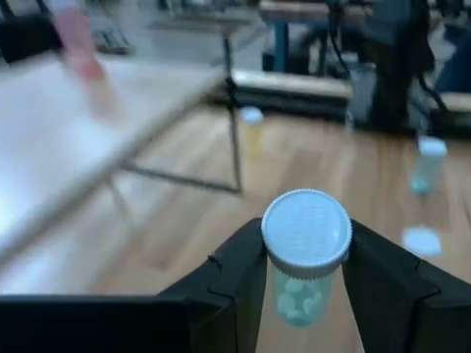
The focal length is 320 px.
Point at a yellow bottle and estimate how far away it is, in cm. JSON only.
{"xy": [250, 113], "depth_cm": 42.5}
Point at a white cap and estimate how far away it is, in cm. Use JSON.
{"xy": [307, 225], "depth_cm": 9.0}
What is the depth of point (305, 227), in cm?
9.0
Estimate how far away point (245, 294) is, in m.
0.07
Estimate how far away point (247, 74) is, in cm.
69.7
